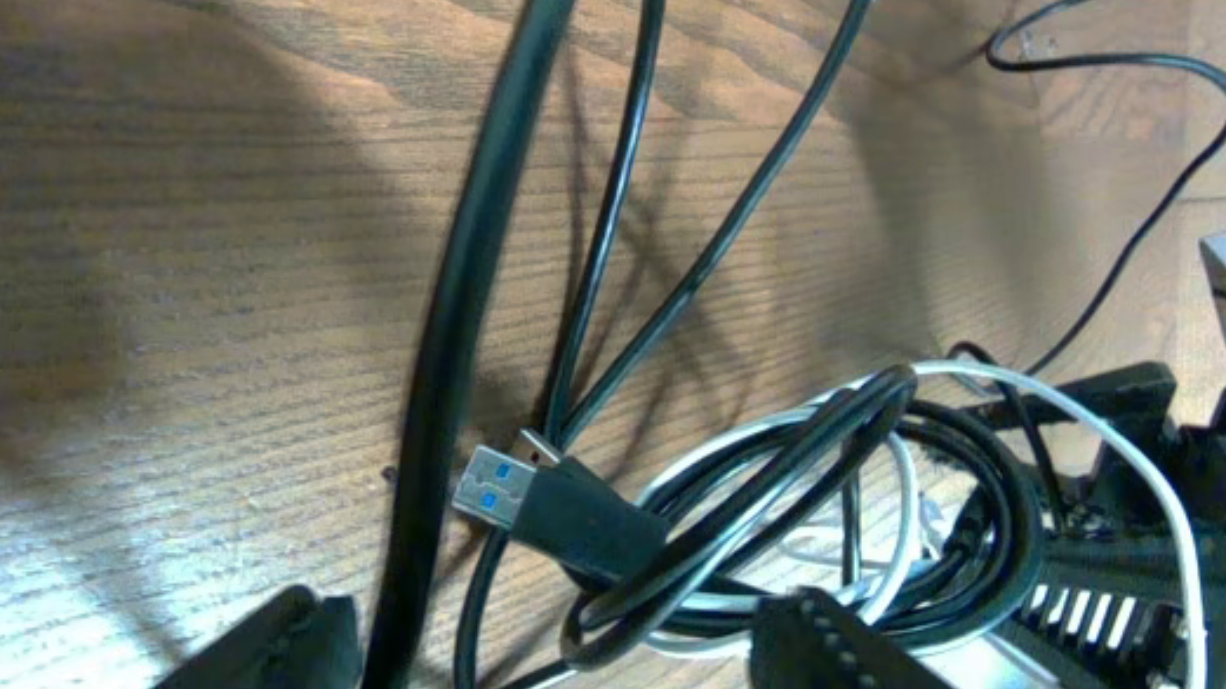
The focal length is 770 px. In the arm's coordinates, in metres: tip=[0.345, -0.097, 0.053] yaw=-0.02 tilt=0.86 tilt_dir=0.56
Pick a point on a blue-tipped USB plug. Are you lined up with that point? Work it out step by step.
Blue-tipped USB plug: at (500, 490)
Spot straight below the gripper: (308, 533)
Offset right in the picture ~ 0.013 m
Offset up in the picture ~ 0.012 m
Picture right, in the arm's axes = (cos(yaw), sin(yaw)) = (cos(-0.02), sin(-0.02)) = (1.000, -0.020)
Picture up, in the arm's axes = (-sin(yaw), cos(yaw)) = (0.020, 1.000)
Move = offset right * picture right + offset up * picture up = 0.013 * (1.000, -0.020) + 0.012 * (0.020, 1.000) = (0.013, 0.012) m
Goal = tip + move = (0.345, -0.097) + (0.013, 0.012) = (0.358, -0.085) m
Length of the move = sqrt(0.013**2 + 0.012**2) = 0.018 m
Lined up (within 0.02 m)? 0.018 < 0.02, so yes
